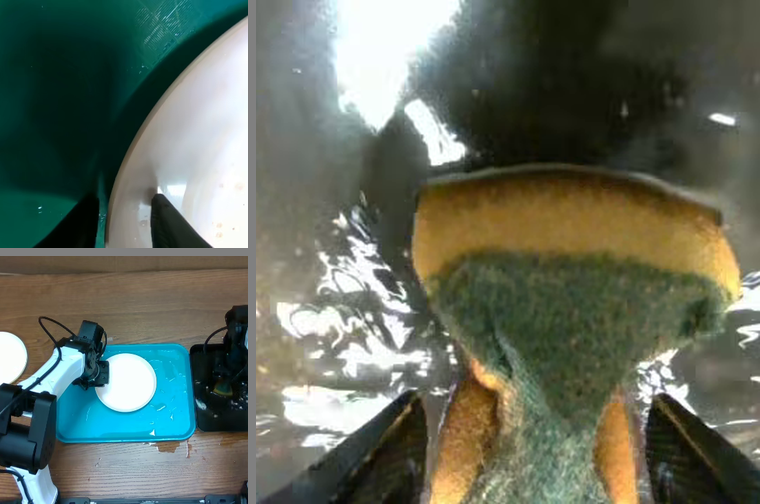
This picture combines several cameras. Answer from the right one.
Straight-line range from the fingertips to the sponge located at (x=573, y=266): 4.4 centimeters.
